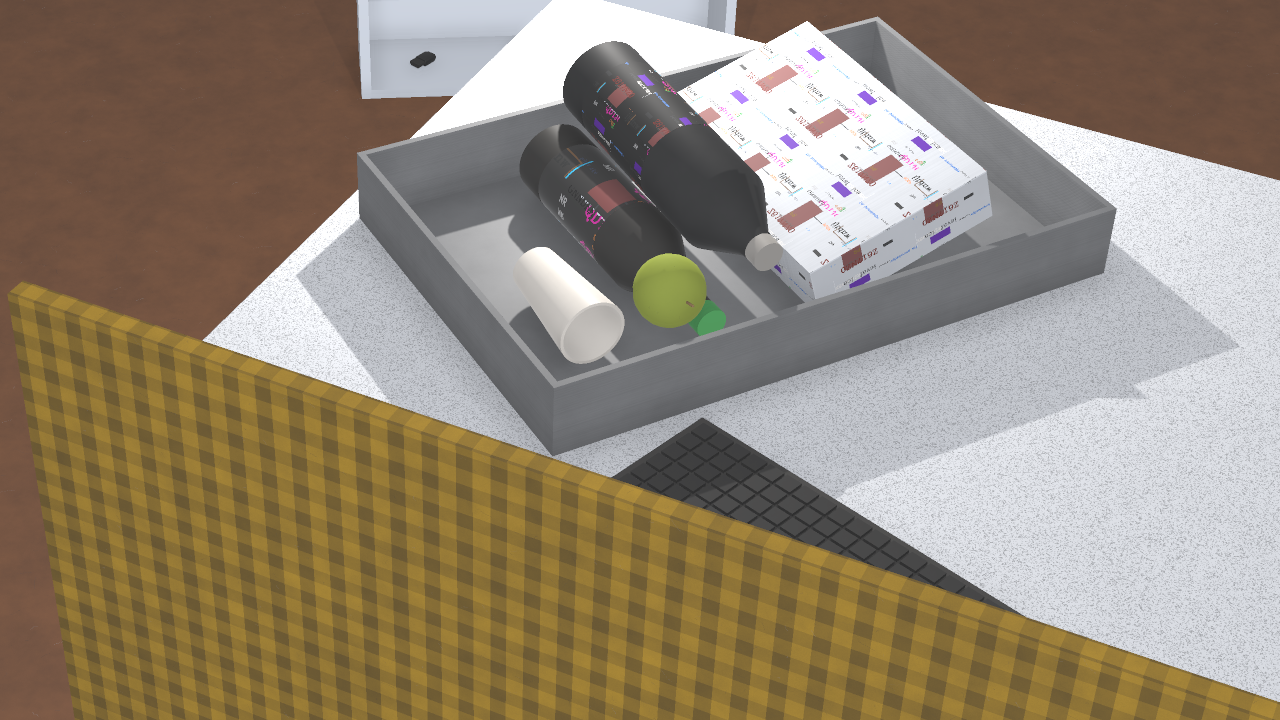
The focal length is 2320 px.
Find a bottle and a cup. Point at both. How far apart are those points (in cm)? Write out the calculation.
Bottle: pixel (671, 153), depth ≈ 212.2 cm
Cup: pixel (568, 306), depth ≈ 205.1 cm
Gap across the image ≈ 16.9 cm
Depth gap = 212.2 - 205.1 = 7.1 cm
Distance = √(gap across the image² + depth gap²) = √(16.9² + 7.1²) = 18.3 cm
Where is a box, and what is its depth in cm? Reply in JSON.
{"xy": [839, 163], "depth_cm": 220.4}
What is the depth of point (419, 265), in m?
2.14
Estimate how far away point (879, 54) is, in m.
2.46
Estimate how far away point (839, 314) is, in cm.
206.9
